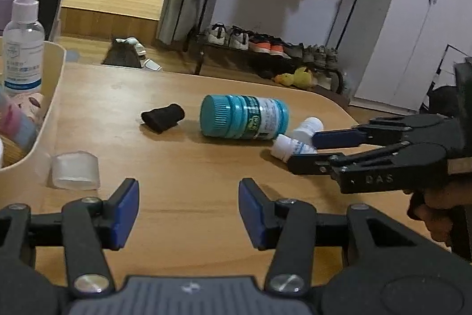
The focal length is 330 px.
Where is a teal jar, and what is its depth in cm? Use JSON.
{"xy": [227, 117], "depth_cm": 33.2}
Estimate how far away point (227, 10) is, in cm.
206.2
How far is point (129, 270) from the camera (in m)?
0.191
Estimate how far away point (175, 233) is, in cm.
22.9
